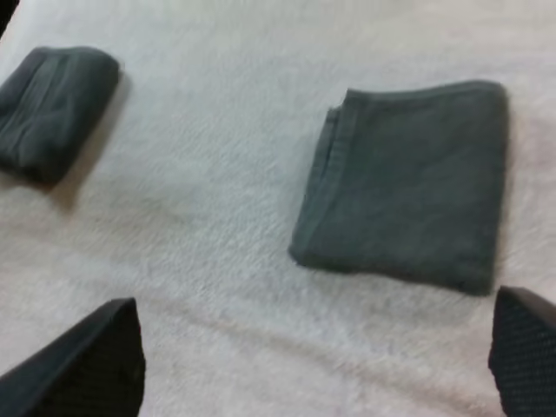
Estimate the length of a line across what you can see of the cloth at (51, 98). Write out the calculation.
Actual size ≈ 15.9 cm
Edge pixels: (8, 171), (83, 47)
Size in pixels = √((83 − 8)² + (171 − 47)²) = 145 px
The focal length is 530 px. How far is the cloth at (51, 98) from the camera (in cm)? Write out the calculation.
Depth = focal length × actual size / size in pixels = 530 × 15.9 / 145 = 58.1 cm
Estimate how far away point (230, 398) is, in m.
0.39
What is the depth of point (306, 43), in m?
0.50
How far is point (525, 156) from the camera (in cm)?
37.9
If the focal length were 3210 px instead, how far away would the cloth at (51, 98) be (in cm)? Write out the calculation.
Depth = focal length × actual size / size in pixels = 3210 × 15.9 / 145 = 352.0 cm
